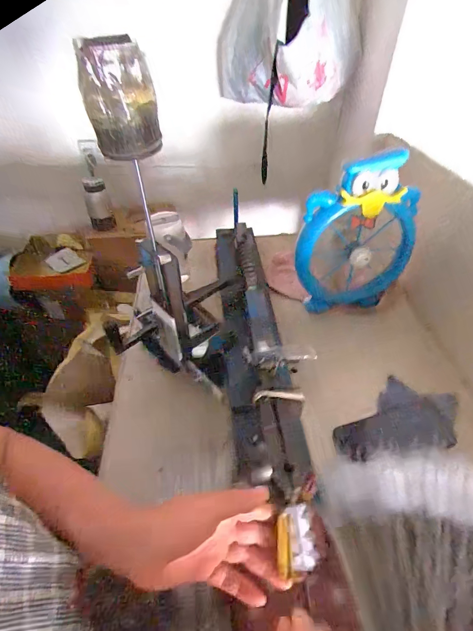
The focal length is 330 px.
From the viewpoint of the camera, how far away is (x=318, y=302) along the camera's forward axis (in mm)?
748

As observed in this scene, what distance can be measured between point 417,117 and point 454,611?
110.9 cm

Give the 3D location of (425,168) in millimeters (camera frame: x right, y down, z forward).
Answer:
(360, -280, 640)

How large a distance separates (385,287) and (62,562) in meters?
0.679

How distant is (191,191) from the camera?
125.5 centimetres

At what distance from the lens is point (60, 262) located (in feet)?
4.162

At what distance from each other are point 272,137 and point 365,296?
81.2cm

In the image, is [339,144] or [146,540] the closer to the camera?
[146,540]

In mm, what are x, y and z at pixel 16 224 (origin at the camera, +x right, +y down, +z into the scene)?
(-821, -339, 1249)

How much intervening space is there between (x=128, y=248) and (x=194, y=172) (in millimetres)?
368

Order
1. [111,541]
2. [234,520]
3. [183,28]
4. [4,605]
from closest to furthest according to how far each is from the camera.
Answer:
[4,605] → [111,541] → [234,520] → [183,28]

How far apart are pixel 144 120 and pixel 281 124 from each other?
1000 millimetres

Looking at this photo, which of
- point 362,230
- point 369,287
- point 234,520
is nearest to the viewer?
point 234,520

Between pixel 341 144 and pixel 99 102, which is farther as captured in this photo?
pixel 341 144

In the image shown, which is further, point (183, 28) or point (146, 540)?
point (183, 28)

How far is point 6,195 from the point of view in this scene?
45.52 inches

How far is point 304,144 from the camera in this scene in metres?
1.266

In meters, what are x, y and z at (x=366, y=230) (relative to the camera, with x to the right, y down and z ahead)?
(0.245, -0.161, 0.633)

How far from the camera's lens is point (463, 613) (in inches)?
12.36

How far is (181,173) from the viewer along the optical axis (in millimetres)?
1228

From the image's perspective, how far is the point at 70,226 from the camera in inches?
49.84

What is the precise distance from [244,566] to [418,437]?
319mm

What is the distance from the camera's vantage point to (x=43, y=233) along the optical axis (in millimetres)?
1299
